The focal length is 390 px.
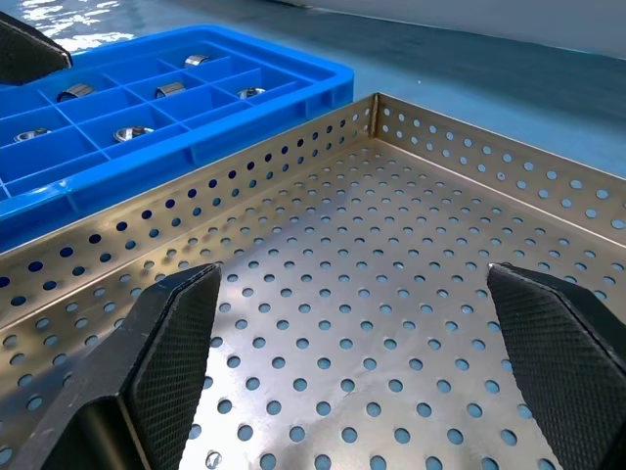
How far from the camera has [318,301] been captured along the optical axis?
0.20 metres

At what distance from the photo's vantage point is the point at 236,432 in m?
0.16

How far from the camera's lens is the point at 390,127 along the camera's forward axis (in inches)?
12.73

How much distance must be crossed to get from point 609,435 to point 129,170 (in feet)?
0.70

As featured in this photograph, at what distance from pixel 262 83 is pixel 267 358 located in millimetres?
280

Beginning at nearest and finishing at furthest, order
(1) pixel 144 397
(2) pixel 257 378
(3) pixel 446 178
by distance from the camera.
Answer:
(1) pixel 144 397 → (2) pixel 257 378 → (3) pixel 446 178

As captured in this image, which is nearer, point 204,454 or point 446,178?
point 204,454

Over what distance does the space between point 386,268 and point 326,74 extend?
17.6 centimetres

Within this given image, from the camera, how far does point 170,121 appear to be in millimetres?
298

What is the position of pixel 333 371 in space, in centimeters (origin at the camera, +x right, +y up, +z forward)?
(1.0, -6.1, 17.4)

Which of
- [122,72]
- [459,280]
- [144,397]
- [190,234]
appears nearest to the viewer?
[144,397]

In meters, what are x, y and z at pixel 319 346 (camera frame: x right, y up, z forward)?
(0.004, -0.052, 0.184)

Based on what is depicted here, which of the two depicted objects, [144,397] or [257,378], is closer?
[144,397]

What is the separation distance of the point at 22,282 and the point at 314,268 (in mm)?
149

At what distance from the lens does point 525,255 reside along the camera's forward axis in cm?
22.7

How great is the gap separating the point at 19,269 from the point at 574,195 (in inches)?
12.38

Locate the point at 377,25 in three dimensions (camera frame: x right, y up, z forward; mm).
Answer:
(105, 333, 609)

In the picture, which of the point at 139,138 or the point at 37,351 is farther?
the point at 139,138

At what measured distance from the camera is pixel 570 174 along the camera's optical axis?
236 millimetres

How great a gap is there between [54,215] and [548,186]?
0.951ft

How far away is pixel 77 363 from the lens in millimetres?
179

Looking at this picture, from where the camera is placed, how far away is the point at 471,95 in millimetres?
393

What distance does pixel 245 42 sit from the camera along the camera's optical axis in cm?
37.7
